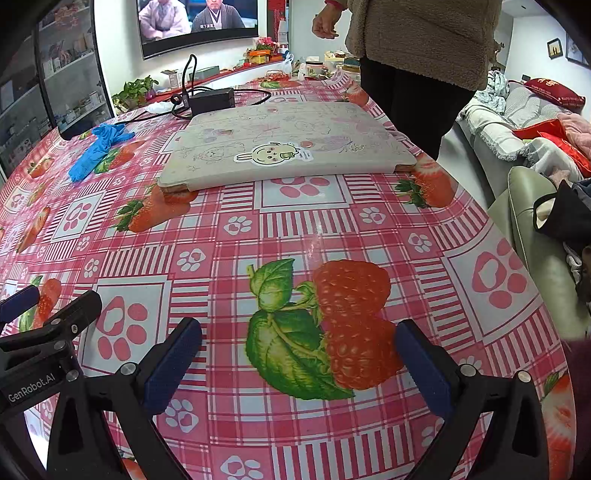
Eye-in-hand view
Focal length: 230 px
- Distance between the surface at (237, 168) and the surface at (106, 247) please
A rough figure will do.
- about 13 cm
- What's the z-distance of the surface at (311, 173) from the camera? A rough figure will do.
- about 19 cm
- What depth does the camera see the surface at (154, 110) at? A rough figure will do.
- about 34 cm
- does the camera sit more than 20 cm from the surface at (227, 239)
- no
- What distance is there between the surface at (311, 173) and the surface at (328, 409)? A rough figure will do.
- about 17 cm
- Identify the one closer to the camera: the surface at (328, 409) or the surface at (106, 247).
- the surface at (328, 409)
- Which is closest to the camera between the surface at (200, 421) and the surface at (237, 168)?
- the surface at (200, 421)
